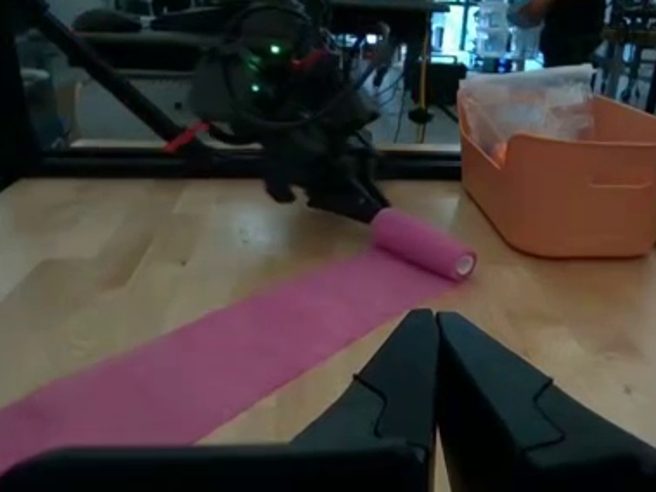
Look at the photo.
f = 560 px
### How far ahead along the tool axis is the bin at (x=577, y=196) from the TCP (cm)? Tell me briefly.
Roughly 38.8 centimeters.

### Are the gripper fingertips closer than 20 centimeters to the small roll at (x=404, y=236)?
no

### Please report the left/right offset of the bin at (x=577, y=196) from the gripper. Report lengths in cm. Answer in a sentence.
It comes to 16.5 centimeters right.

